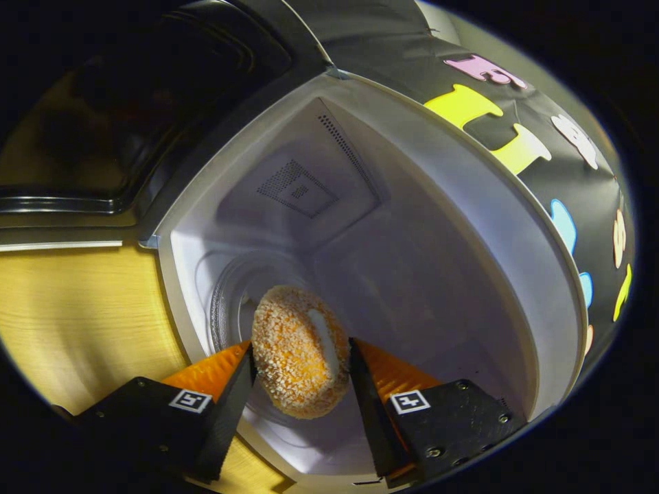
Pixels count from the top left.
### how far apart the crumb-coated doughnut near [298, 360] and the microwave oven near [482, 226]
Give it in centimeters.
Close to 11.3 centimeters.

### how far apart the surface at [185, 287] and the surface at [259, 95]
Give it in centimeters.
Close to 16.2 centimeters.

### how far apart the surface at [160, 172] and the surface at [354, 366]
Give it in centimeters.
Close to 19.1 centimeters.

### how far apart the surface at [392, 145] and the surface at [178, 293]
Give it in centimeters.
Close to 17.4 centimeters.

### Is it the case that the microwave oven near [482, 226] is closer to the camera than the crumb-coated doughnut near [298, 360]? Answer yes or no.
yes

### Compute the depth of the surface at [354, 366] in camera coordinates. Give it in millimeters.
About 110 millimeters.

